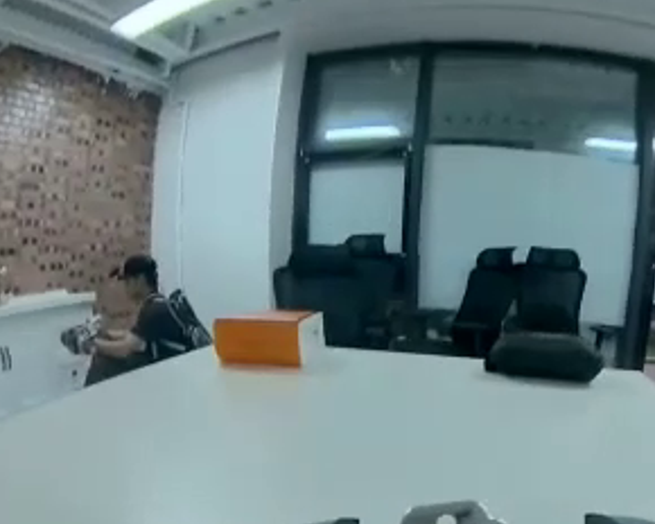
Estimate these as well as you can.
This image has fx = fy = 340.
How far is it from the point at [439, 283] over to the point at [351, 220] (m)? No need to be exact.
0.81

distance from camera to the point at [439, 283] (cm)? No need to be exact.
232

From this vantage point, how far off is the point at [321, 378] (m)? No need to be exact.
0.46

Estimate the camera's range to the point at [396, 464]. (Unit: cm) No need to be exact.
24

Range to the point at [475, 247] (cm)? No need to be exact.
221

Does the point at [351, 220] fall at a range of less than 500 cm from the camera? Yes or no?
yes

